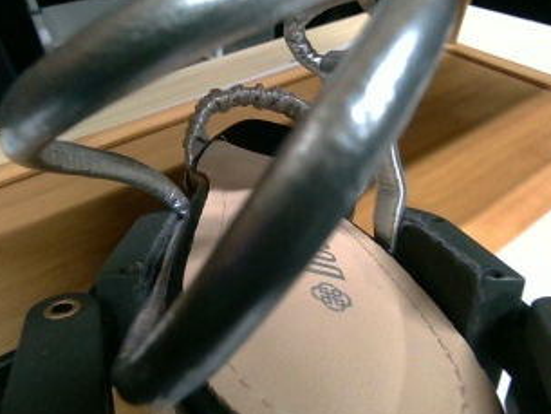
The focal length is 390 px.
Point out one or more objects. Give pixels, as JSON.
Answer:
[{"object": "silver ankle strap", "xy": [297, 172]}, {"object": "tan insole", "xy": [340, 344]}]

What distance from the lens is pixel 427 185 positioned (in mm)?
246

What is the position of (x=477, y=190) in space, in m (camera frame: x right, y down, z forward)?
(0.122, -0.010, 0.242)

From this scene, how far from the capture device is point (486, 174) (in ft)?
0.833

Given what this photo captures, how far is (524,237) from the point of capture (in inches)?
8.69

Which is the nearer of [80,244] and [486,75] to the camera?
[80,244]

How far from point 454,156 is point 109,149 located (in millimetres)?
236

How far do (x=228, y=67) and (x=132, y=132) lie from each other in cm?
14.6

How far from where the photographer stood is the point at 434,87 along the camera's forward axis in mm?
340

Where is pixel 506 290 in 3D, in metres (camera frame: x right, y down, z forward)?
(0.042, 0.015, 0.074)

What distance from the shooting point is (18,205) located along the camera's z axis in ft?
0.743

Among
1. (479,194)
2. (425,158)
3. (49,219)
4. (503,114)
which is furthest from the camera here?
(503,114)

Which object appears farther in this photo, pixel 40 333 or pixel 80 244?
pixel 80 244

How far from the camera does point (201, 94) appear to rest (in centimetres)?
34.2

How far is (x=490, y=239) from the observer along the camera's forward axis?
0.208 metres

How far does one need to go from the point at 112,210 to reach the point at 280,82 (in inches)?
7.76

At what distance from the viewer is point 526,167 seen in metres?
0.260

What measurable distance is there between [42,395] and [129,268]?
0.027m
